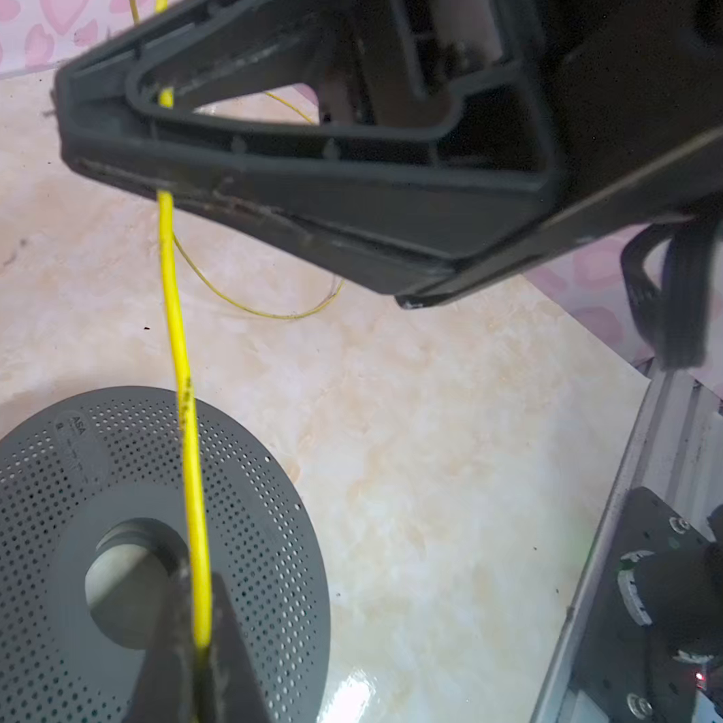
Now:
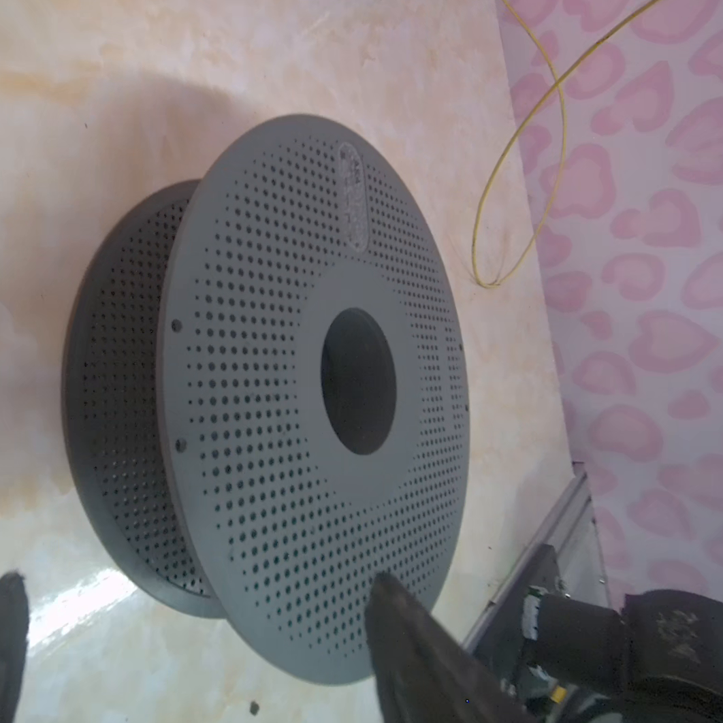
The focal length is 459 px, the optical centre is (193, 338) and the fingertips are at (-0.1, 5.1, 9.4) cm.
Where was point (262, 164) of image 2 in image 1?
out of view
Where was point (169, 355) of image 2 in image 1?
out of view
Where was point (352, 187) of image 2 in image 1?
[77, 440]
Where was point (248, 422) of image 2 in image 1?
[10, 703]
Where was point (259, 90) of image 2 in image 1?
[54, 362]
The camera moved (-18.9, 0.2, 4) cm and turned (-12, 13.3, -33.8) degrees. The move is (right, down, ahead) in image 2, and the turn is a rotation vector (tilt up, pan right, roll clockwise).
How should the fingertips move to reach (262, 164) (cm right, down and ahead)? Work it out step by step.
Same point in image 1: out of view, so can't triangulate
Depth by eye ~ 15.8 cm
Right of the camera ~ 2.4 cm
Down from the camera ~ -5.6 cm
Offset = (right, down, depth) - fingertips = (2.4, -5.6, 15.8) - (-0.1, 5.1, 9.4) = (2.5, -10.7, 6.4) cm
Between the fingers? no
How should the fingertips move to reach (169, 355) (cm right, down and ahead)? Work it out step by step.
Same point in image 1: out of view, so can't triangulate
Depth by eye ~ 12.3 cm
Right of the camera = (x - centre x) * depth / focal length = (169 - 193) * 12.3 / 459 = -0.6 cm
Down from the camera = (y - centre y) * depth / focal length = (355 - 338) * 12.3 / 459 = 0.5 cm
Offset = (right, down, depth) - fingertips = (-0.6, 0.5, 12.3) - (-0.1, 5.1, 9.4) = (-0.5, -4.6, 2.9) cm
Between the fingers? no
